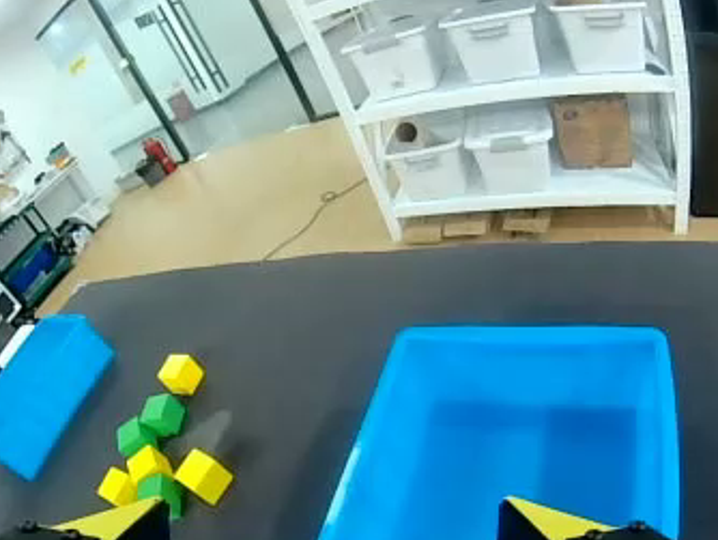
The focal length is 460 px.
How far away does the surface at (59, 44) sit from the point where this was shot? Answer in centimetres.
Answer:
362.1
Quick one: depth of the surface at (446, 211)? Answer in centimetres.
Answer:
166.8
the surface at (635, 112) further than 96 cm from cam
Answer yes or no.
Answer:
yes
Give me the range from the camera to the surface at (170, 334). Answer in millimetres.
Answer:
555
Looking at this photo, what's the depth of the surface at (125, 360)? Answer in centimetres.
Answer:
54.9
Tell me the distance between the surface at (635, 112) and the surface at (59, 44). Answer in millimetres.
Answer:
5046
